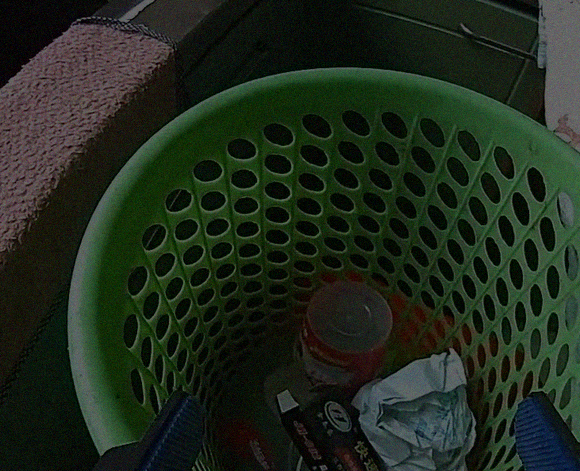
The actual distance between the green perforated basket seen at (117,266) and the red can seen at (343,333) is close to 0.16 meters.
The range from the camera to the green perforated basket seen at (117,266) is 0.18 meters.
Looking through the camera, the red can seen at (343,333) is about 0.30 meters away.
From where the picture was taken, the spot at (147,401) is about 0.17 meters away.
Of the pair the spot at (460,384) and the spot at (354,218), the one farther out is the spot at (354,218).
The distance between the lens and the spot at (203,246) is 0.26 meters.
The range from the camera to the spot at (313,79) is 0.25 meters.
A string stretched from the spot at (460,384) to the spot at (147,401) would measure 0.20 meters.
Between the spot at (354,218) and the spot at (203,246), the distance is 0.11 meters.
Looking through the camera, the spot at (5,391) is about 0.21 meters away.
